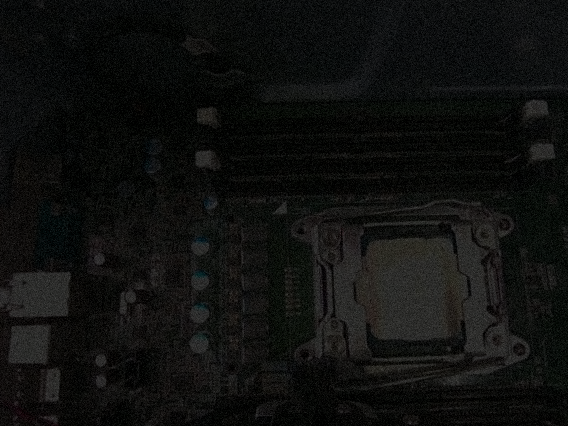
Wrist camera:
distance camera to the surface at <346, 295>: 168 millimetres
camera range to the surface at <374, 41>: 154 millimetres
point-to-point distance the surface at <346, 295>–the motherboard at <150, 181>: 104 millimetres
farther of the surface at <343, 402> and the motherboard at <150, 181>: the motherboard at <150, 181>
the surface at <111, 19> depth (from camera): 135 millimetres
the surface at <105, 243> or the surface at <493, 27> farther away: the surface at <105, 243>
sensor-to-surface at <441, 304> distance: 165 millimetres
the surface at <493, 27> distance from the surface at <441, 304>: 110 millimetres
